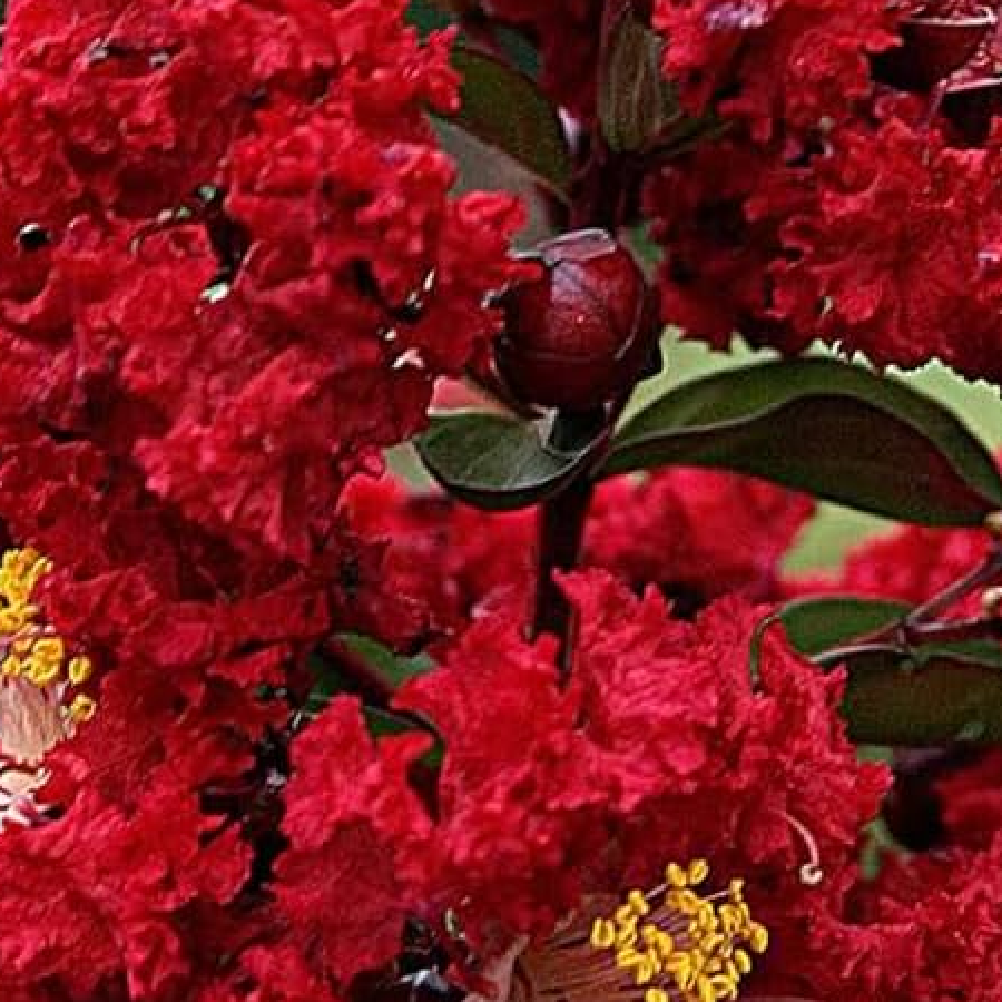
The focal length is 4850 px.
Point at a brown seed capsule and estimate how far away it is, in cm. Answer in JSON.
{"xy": [580, 326], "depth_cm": 26.6}
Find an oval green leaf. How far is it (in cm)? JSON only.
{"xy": [820, 441], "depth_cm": 28.8}
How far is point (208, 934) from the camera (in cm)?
26.8
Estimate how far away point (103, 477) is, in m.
0.265
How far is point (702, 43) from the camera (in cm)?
26.4
